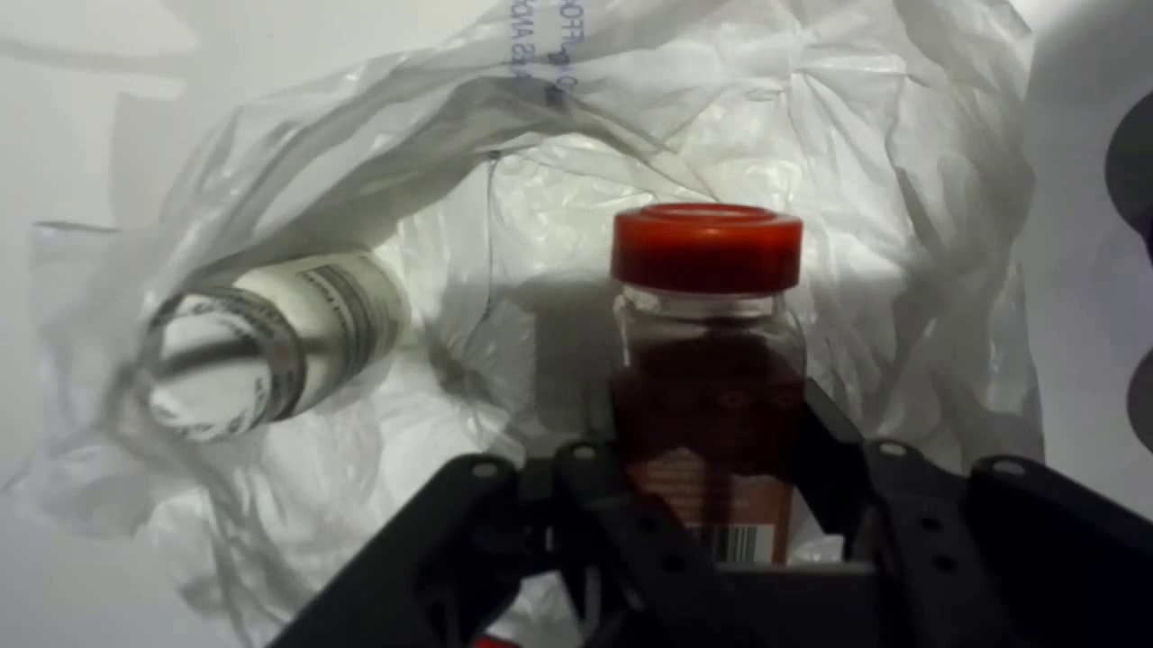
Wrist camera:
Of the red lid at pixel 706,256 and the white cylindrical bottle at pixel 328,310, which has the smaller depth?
the red lid
